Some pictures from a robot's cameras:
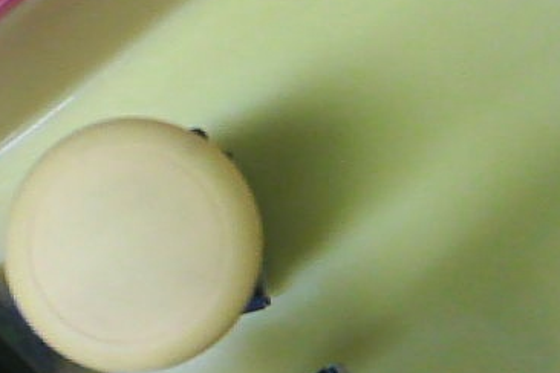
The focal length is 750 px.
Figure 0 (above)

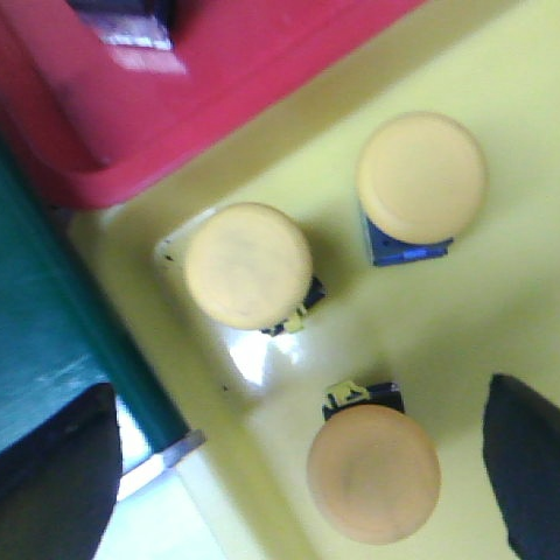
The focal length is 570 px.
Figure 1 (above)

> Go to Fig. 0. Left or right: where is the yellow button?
Left.
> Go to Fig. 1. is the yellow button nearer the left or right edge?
Right.
